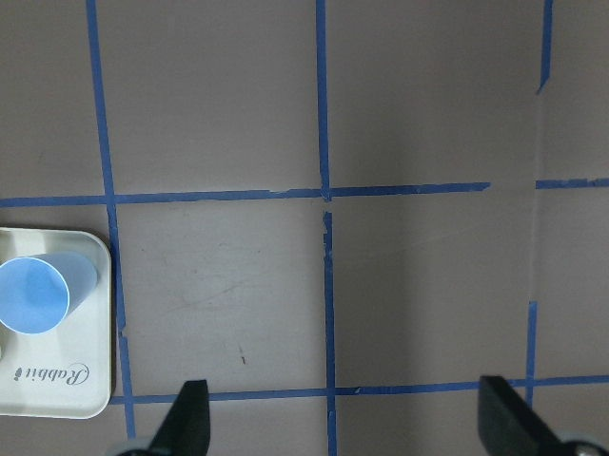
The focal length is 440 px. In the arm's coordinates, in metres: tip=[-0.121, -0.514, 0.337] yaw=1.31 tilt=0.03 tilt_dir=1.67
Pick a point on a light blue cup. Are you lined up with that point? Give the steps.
Light blue cup: pixel (43, 287)
Spot straight below the gripper: (310, 249)
Error right in the picture ~ -0.297 m
Error up in the picture ~ -0.032 m
Picture right, in the arm's axes = (cos(yaw), sin(yaw)) = (cos(1.31), sin(1.31)) = (0.258, 0.966)
Picture up, in the arm's axes = (-sin(yaw), cos(yaw)) = (-0.966, 0.258)
Move = error right * picture right + error up * picture up = -0.297 * (0.258, 0.966) + (-0.032) * (-0.966, 0.258) = (-0.046, -0.295) m
Goal = tip + move = (-0.121, -0.514) + (-0.046, -0.295) = (-0.167, -0.809) m
Length of the move = sqrt((-0.046)**2 + (-0.295)**2) = 0.299 m
Lined up (within 0.02 m)? 0.299 >= 0.02, so no
